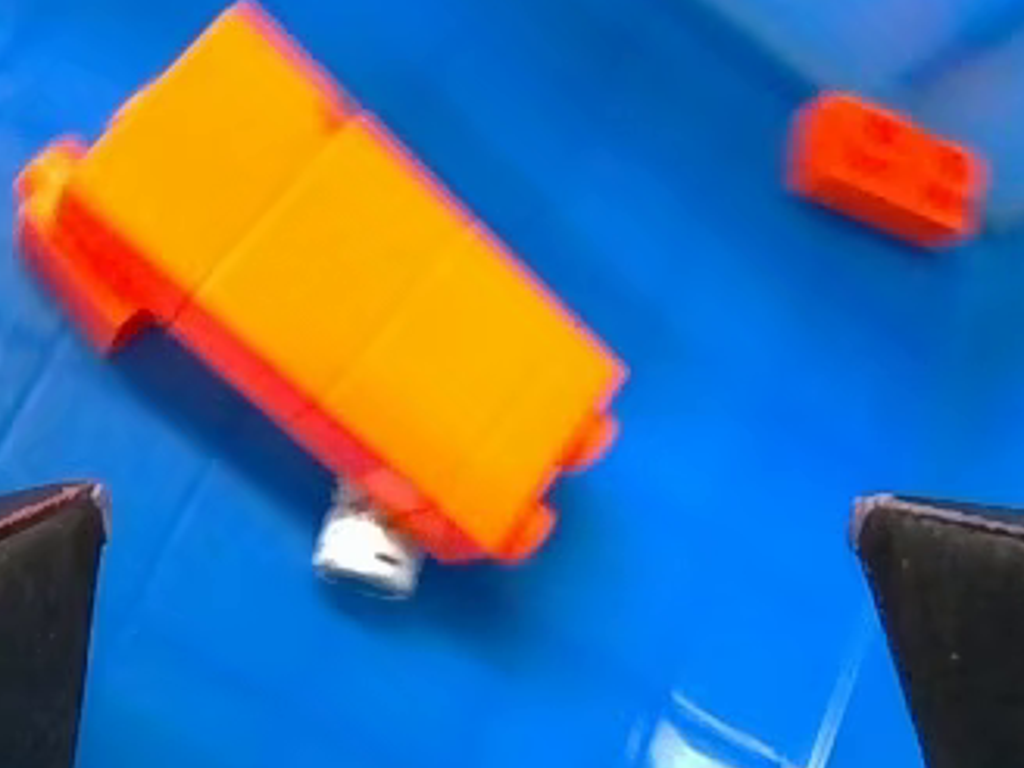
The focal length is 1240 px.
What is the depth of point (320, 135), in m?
0.142
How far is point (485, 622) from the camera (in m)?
0.169
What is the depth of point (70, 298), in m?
0.150
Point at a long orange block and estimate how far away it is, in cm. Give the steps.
Position in the image: (241, 213)
Endpoints: (116, 119), (548, 526)
Size in pixels = sqrt((548 - 116)^2 + (526 - 119)^2) = 594 px
Real size: about 6.7 cm
Distance = focal length * real size / size in pixels = 1240 * 6.7 / 594 = 14.0 cm
